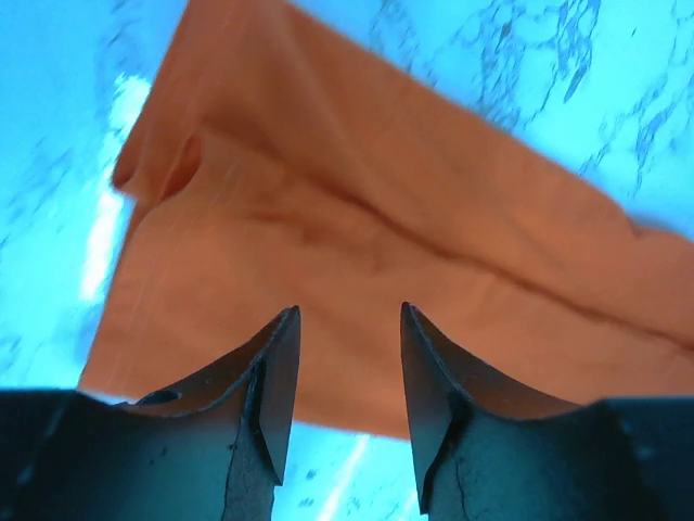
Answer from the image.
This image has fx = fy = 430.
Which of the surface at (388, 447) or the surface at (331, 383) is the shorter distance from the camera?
the surface at (331, 383)

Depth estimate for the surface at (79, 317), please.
approximately 19.0 centimetres

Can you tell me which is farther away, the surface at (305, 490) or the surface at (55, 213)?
the surface at (305, 490)

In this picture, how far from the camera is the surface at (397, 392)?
approximately 26.0 centimetres

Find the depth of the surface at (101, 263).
approximately 18.3 centimetres

